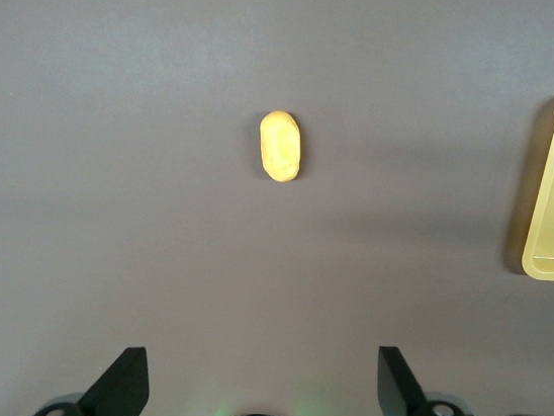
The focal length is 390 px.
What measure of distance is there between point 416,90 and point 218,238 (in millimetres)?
356

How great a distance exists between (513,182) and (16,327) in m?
0.848

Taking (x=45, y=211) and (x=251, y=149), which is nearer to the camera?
(x=251, y=149)

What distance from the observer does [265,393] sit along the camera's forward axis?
2.250ft

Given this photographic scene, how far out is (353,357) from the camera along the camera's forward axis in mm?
650

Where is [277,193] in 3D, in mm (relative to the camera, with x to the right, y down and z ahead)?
(1, -21, 585)

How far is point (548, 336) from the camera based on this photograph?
0.609 m

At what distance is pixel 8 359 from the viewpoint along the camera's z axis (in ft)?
2.337

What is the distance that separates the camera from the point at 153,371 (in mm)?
693

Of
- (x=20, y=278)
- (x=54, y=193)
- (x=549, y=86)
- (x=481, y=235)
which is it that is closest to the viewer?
(x=549, y=86)

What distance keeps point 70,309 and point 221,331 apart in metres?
0.264

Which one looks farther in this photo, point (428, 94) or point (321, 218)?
point (321, 218)

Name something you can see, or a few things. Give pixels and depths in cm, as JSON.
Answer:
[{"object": "potato", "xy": [280, 146], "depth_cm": 51.7}]

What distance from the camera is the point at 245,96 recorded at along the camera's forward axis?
0.552m

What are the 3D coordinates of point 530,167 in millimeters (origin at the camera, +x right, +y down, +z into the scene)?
(359, -57, 543)

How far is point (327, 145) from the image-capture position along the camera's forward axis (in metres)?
0.560

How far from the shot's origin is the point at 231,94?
553 millimetres

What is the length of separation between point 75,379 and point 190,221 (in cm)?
39.3
